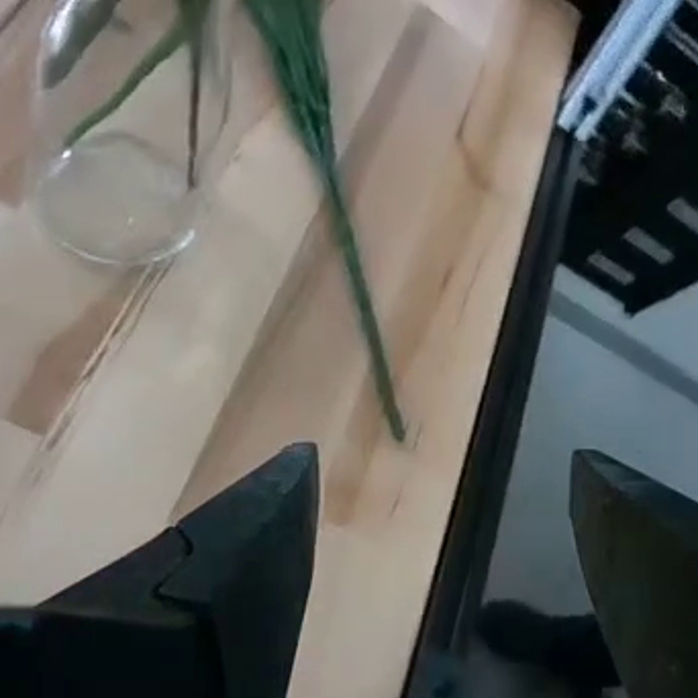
For alignment with the vase seen at column 133, row 72, how should the TCP move sideways and vertically in the tool frame (cm)? Number only. Use signs: + is right and down. -11.0, -7.5
What is the projected distance from the fingertips to the vase seen at column 133, row 72 along the approach direction (cm)? Number only. 17.7
